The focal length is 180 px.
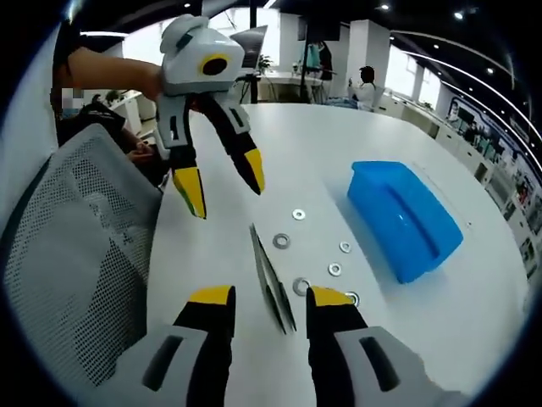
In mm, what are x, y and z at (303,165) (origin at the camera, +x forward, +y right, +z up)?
(300, 53, 72)

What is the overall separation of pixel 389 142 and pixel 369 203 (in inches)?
15.24

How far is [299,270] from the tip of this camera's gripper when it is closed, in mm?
48

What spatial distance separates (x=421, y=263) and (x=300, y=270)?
0.416 ft

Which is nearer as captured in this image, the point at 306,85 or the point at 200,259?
the point at 200,259

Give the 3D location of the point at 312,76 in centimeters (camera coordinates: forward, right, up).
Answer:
(176.4, 49.1, 163.0)

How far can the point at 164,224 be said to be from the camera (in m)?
0.198

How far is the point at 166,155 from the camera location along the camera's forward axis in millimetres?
135

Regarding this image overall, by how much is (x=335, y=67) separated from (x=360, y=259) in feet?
15.352

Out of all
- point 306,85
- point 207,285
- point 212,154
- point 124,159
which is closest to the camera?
point 207,285

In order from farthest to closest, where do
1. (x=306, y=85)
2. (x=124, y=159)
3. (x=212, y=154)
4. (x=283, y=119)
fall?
(x=306, y=85)
(x=283, y=119)
(x=212, y=154)
(x=124, y=159)

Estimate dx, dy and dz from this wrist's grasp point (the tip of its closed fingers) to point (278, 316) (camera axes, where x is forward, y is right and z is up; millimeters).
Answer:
(10, 1, -33)

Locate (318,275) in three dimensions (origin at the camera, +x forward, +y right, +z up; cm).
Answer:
(16.5, 4.5, -6.7)

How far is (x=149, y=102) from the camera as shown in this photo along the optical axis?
2.614 metres

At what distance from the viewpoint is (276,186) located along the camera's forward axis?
255 mm

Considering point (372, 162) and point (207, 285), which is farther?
point (372, 162)

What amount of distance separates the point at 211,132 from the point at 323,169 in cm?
28.5

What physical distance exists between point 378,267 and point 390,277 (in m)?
0.020

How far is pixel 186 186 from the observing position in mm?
141

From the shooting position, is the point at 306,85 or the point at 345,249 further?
the point at 306,85

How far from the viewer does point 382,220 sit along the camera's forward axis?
0.182 m

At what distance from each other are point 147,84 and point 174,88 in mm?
60

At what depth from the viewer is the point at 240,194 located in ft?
0.794

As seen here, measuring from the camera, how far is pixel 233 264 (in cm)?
17.0

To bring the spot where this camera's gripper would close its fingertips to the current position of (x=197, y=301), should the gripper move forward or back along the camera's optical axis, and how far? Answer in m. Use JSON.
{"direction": "back", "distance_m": 0.044}

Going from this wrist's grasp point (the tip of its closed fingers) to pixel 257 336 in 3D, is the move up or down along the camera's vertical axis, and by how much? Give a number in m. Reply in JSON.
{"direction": "down", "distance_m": 0.046}

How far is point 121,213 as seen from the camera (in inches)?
6.61
